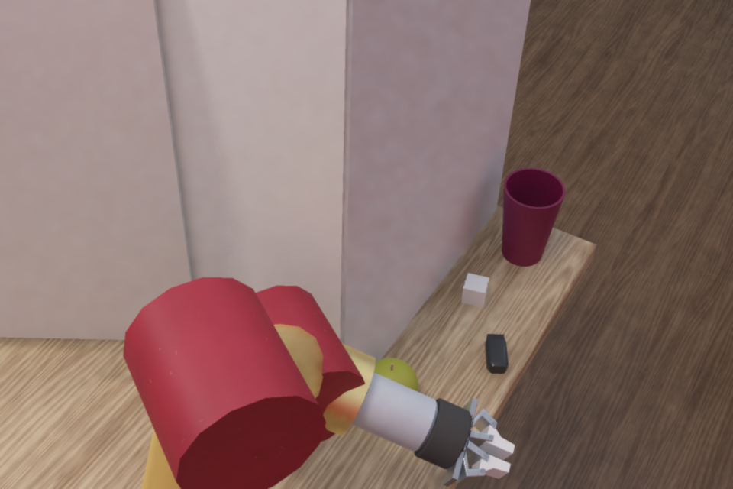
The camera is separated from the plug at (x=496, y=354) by 1198 mm.
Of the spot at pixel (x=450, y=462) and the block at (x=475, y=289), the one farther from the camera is the block at (x=475, y=289).
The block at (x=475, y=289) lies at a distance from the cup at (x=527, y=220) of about 108 mm.
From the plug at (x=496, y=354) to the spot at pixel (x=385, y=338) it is 132 mm.
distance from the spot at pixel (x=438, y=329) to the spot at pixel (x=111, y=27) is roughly 551 mm
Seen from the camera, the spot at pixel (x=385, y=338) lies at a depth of 1198 mm.
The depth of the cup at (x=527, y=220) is 1259 mm.
